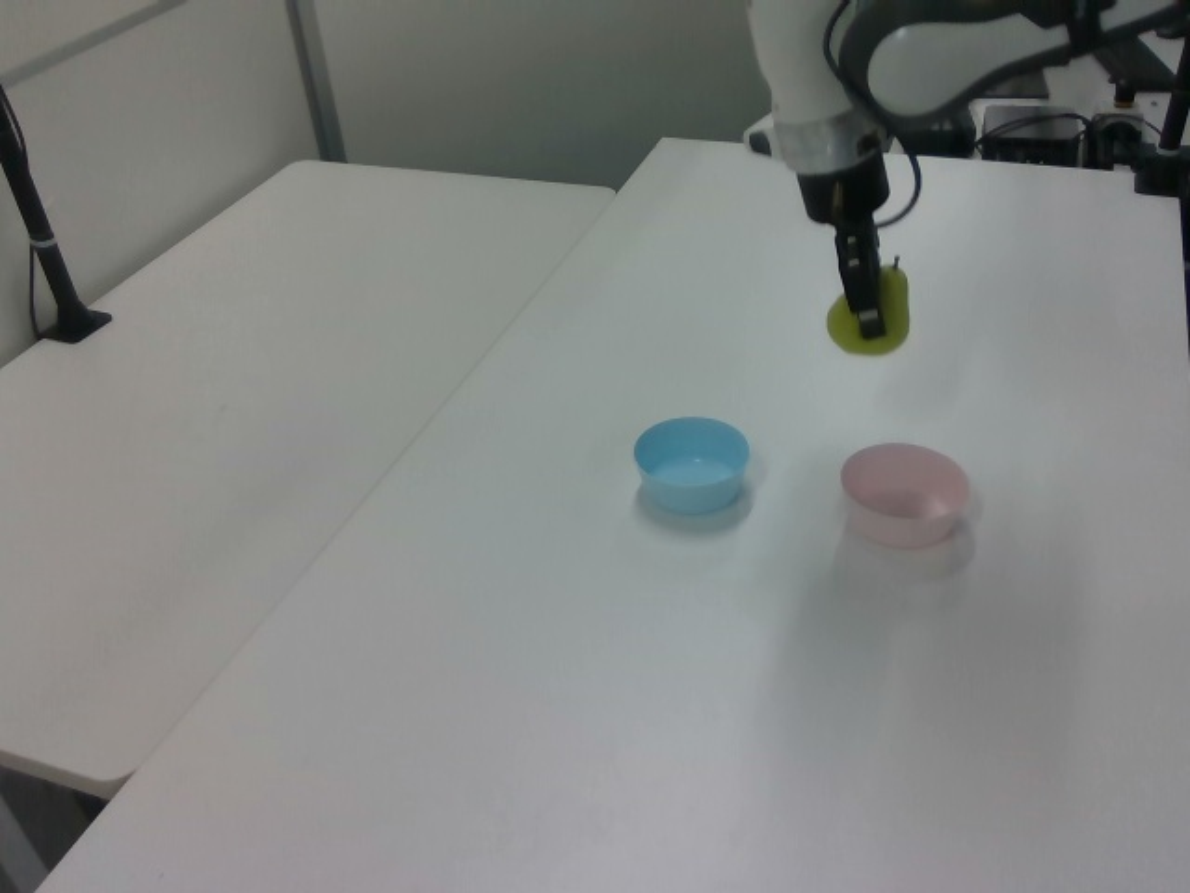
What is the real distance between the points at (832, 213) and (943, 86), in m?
0.20
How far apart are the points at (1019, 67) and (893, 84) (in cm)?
8.7
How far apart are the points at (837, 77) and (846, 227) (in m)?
0.14
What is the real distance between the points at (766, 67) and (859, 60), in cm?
12.6
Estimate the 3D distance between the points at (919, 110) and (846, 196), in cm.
15.9
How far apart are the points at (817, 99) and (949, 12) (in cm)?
15.3
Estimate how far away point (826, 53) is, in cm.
89.4
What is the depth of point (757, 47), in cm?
92.1
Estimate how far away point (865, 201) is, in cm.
97.7
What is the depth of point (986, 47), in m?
0.79
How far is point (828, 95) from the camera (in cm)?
91.7
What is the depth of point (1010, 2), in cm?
77.0
